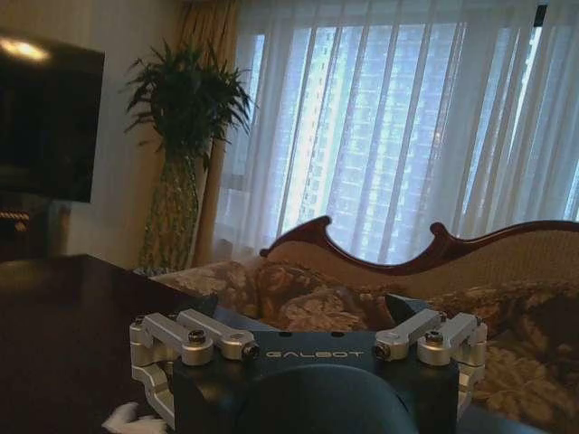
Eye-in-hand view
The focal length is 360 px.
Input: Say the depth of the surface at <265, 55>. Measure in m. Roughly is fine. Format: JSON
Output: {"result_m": 2.59}
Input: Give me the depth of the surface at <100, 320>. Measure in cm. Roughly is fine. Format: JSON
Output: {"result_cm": 55}
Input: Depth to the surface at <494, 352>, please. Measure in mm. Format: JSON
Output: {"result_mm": 1141}
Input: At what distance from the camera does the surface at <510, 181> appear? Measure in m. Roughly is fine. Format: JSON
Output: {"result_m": 1.94}
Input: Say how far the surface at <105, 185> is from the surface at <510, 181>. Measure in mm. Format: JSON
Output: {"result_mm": 2602}
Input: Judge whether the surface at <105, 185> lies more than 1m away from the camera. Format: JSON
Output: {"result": true}
